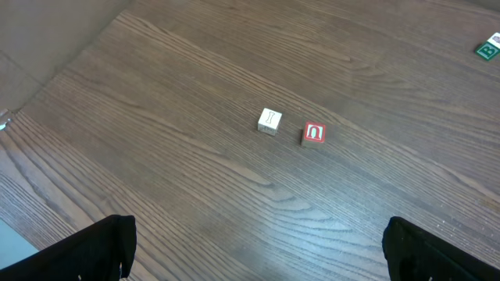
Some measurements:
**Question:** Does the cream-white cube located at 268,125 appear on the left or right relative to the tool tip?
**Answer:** right

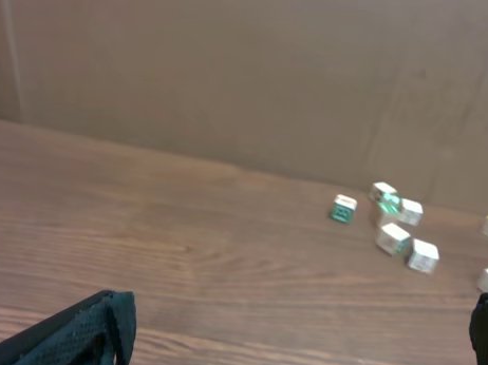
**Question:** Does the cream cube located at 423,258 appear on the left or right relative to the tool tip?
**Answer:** right

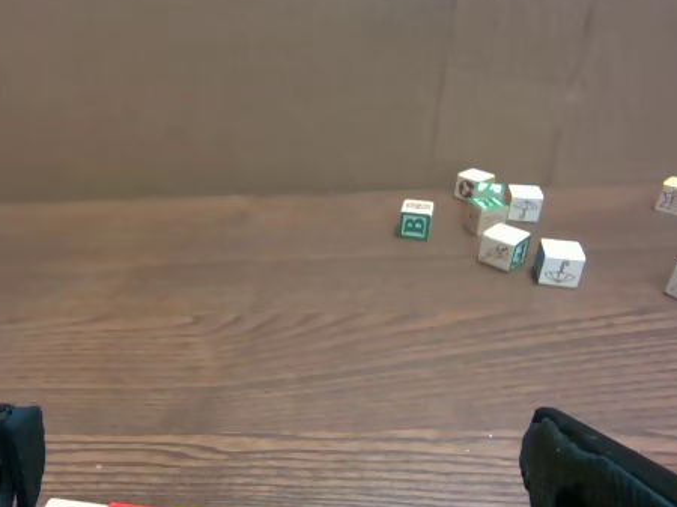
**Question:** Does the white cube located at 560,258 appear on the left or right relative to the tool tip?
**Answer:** right

